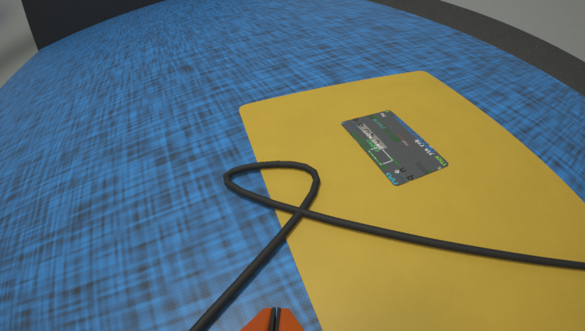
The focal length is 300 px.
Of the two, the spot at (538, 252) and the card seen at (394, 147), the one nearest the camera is the spot at (538, 252).
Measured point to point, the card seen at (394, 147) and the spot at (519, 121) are 16.3 centimeters apart.
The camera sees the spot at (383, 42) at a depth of 42.3 centimeters.
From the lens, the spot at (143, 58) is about 47.3 centimeters away.
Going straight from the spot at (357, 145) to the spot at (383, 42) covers 27.3 centimeters.
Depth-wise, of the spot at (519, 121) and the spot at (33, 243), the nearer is the spot at (33, 243).
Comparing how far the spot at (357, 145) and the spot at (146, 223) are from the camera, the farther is the spot at (357, 145).
